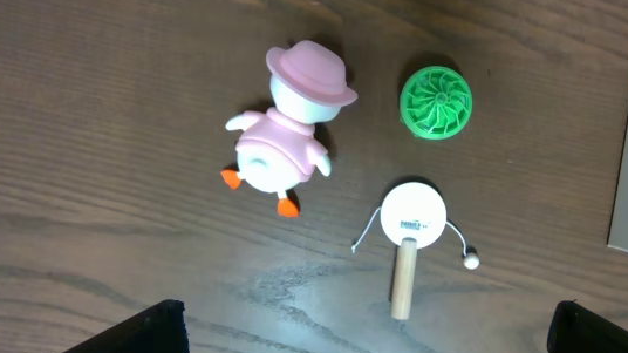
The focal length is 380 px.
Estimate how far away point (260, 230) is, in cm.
29.4
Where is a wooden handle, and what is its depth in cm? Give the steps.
Location: (408, 250)
Opposite edges: (399, 319), (408, 239)
Size in the image = sqrt((408 - 399)**2 + (319 - 239)**2) = 81 px
Real size ~ 5.9 cm
Depth = focal length * real size / size in the image = 380 * 5.9 / 81 = 27.7 cm
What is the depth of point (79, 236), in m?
0.290
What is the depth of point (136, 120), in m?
0.288
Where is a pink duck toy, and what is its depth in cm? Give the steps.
Location: (280, 151)
Opposite edges: (256, 188), (331, 51)
Size in the image = sqrt((331 - 256)**2 + (188 - 51)**2) = 156 px
Real size ~ 10.3 cm
Depth = focal length * real size / size in the image = 380 * 10.3 / 156 = 25.1 cm
